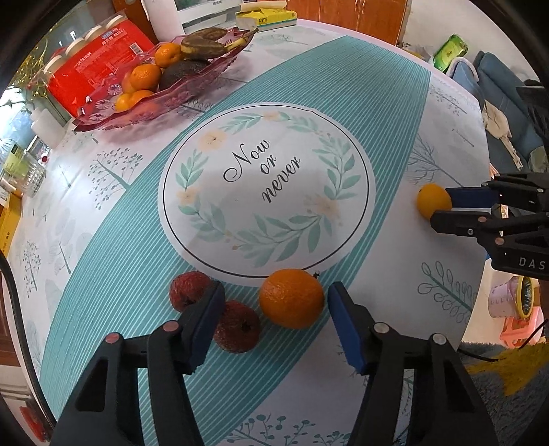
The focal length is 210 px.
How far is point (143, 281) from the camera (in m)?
0.152
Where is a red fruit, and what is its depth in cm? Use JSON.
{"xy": [239, 327], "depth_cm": 11.4}
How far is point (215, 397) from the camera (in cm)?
11.8
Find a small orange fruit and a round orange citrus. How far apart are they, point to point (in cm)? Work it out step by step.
Small orange fruit: pixel (290, 294), depth ~ 10.8 cm
Round orange citrus: pixel (145, 76), depth ~ 17.5 cm
Gap across the image ~ 28.7 cm
Depth gap = 17.5 - 10.8 = 6.7 cm
Total distance = sqrt(gap across the image**2 + depth gap**2) = sqrt(28.7**2 + 6.7**2) = 29.5 cm
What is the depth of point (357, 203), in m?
0.167
